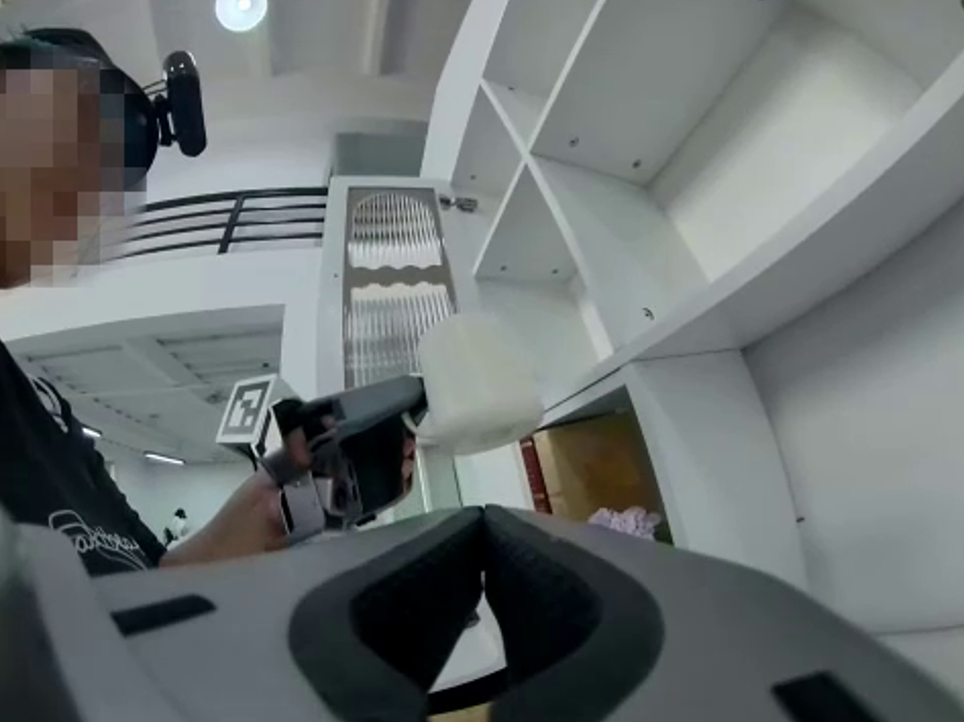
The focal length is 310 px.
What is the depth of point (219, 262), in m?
1.573
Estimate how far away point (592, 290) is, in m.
0.301
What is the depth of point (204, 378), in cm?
251.7
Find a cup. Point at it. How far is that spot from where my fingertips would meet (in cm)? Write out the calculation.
Where the fingertips would meet: pixel (467, 503), depth ≈ 10.7 cm
Cup: pixel (473, 378), depth ≈ 22.3 cm
Ahead = object depth - fingertip depth = 22.3 - 10.7 = 11.6 cm
Right of the fingertips ≈ -0.2 cm
Down from the fingertips ≈ -3.9 cm
Total distance = √(ahead² + right² + down²) = √(11.6² + (-0.2)² + (-3.9)²) = 12.2 cm
